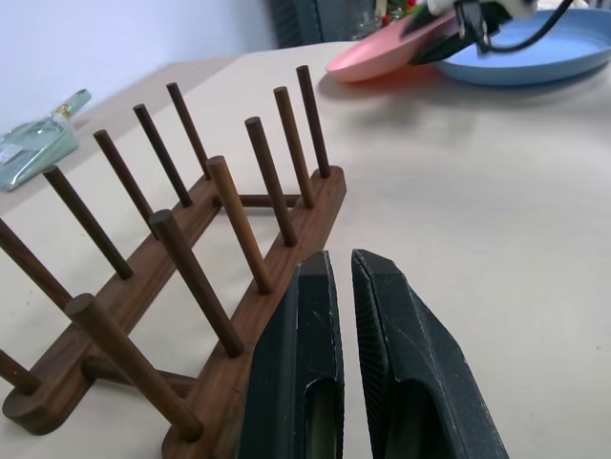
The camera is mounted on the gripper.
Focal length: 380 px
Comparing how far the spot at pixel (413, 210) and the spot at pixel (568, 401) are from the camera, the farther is the spot at pixel (413, 210).
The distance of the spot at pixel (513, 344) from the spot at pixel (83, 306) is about 165 millimeters.
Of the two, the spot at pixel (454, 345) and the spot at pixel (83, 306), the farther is the spot at pixel (83, 306).
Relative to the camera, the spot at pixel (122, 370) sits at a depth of 118 millimeters.
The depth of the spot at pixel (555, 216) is 214 millimeters.
